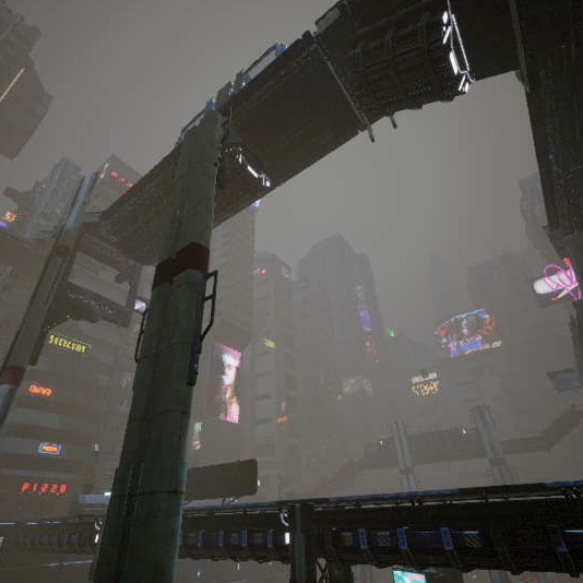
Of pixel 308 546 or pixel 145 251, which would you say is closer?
pixel 308 546

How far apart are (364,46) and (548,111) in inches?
346

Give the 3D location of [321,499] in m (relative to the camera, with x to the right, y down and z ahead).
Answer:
(1.00, 7.30, 12.11)

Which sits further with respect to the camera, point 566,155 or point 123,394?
point 123,394

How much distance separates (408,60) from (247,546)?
2017 centimetres

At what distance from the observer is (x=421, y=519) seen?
35.3 ft

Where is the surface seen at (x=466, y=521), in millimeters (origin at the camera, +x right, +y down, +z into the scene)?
(5049, 6694, 10249)

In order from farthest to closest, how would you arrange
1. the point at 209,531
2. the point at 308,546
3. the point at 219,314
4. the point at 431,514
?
the point at 219,314, the point at 209,531, the point at 308,546, the point at 431,514

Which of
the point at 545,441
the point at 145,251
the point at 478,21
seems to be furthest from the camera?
the point at 545,441

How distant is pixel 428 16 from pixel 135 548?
18.3 meters

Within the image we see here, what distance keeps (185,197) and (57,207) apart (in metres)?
48.0

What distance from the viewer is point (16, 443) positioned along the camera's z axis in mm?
34680

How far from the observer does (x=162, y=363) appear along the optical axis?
938 cm

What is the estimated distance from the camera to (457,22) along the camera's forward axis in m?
13.9

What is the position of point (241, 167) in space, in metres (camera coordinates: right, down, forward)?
(-2.82, -6.80, 19.29)

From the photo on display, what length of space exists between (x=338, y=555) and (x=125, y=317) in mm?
22287

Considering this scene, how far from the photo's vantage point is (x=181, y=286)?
10550 mm

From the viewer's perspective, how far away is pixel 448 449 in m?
59.2

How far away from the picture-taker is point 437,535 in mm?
10459

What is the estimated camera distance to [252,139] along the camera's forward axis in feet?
63.3

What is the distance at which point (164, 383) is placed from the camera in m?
8.99

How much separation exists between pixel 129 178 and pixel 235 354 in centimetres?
3955

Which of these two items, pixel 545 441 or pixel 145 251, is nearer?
pixel 145 251
